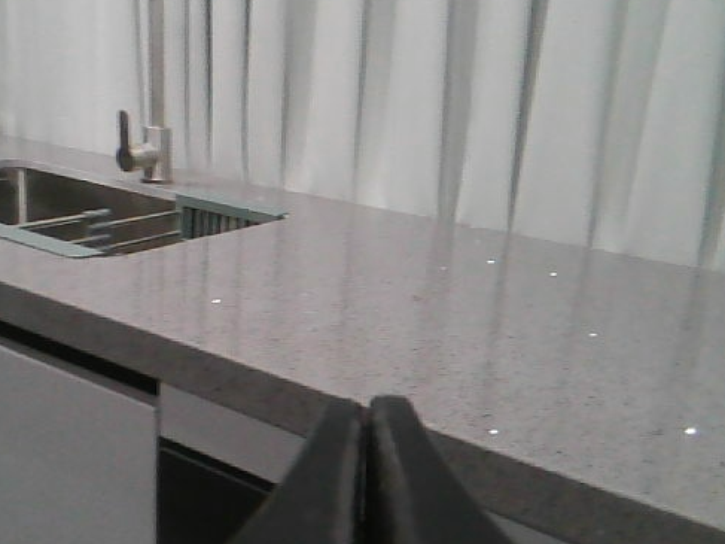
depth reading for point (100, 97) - 1.438 m
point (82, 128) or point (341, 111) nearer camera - point (341, 111)
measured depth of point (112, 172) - 1.279 m
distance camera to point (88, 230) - 0.992 m
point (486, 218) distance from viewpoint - 1.089 m
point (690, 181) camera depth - 0.955 m
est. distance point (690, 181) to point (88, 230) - 0.789 m
